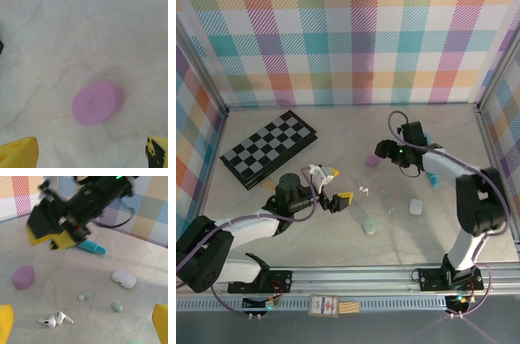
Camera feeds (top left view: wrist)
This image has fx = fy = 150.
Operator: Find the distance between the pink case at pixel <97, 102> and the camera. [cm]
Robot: 16.2
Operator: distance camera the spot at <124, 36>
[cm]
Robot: 17.5
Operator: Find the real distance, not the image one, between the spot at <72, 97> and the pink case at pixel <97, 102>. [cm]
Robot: 6.1
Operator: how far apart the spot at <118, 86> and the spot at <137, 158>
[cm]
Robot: 8.0
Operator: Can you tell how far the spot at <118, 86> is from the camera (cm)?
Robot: 17.7
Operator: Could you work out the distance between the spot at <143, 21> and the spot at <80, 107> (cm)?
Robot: 11.7
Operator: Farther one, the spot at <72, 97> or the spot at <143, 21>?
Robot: spot at <72, 97>
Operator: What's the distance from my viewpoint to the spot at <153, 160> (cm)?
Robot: 8.0
